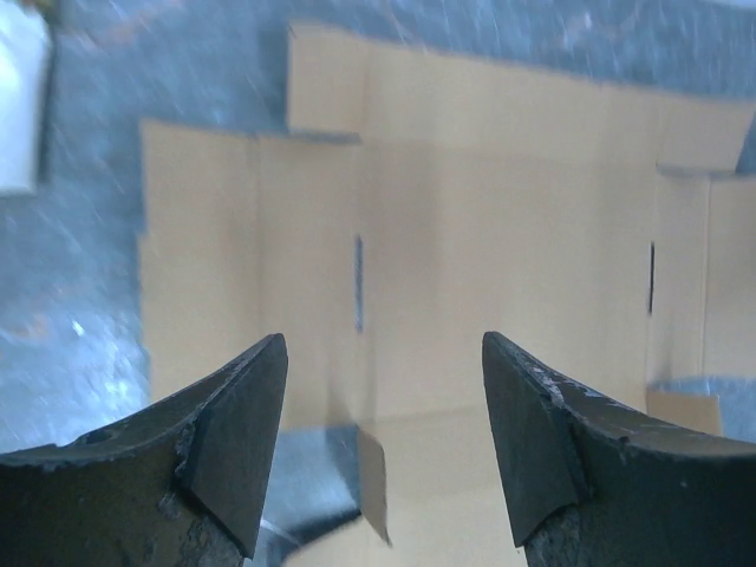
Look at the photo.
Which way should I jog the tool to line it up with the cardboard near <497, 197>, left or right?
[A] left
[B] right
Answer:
[B] right
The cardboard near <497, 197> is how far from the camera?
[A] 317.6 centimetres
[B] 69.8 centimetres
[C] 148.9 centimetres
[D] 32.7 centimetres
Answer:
[D] 32.7 centimetres
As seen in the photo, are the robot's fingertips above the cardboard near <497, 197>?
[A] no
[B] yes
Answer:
[A] no
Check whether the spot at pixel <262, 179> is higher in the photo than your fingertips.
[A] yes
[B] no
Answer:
[A] yes
